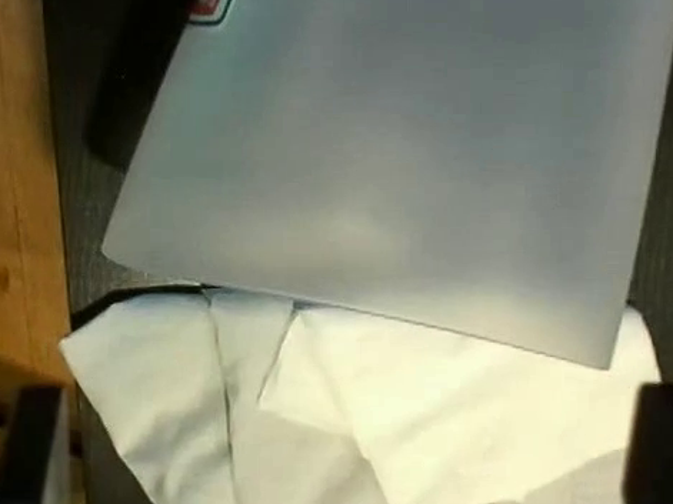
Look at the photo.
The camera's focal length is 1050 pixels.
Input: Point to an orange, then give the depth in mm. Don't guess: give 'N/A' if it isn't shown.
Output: N/A
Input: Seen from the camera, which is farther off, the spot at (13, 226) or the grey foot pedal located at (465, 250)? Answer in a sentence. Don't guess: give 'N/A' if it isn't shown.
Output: N/A
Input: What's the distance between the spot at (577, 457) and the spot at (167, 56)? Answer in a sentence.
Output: They're about 334 mm apart.
